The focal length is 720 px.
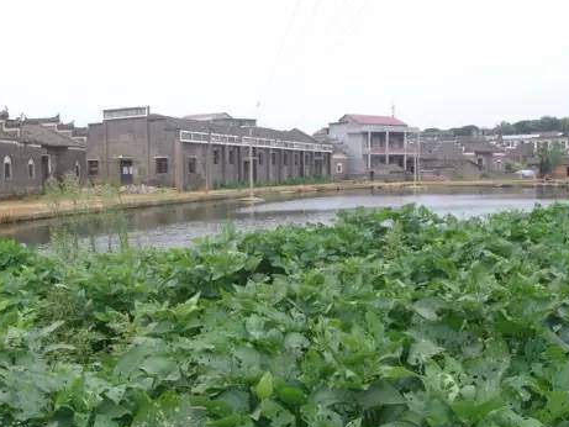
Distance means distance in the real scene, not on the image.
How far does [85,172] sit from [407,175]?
35.7 metres

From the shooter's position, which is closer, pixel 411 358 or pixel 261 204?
pixel 411 358

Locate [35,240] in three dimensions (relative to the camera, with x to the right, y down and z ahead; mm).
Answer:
(-7587, 804, 21433)

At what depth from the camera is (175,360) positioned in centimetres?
265

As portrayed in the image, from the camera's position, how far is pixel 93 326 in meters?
4.10

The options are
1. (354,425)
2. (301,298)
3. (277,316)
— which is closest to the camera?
(354,425)

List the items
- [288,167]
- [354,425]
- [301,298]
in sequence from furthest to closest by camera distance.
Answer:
[288,167], [301,298], [354,425]

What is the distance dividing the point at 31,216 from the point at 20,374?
25.6m

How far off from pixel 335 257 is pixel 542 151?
219 feet

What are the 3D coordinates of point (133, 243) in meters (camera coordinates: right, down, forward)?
(-2.70, 0.54, 12.72)

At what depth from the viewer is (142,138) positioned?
47.3 meters

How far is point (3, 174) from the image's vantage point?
113ft

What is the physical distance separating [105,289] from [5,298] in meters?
0.58

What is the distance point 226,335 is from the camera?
272 centimetres

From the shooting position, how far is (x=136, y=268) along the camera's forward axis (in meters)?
4.92

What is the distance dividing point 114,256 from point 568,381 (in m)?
4.29

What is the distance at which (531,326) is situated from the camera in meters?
2.72

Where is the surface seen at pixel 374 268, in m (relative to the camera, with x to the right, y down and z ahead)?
(0.55, 0.34, 4.45)

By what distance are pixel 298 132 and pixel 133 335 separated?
64701mm

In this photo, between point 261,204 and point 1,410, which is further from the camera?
point 261,204

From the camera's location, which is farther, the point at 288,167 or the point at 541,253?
the point at 288,167

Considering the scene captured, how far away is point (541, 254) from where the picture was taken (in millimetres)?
5186

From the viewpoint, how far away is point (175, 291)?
4.62 metres
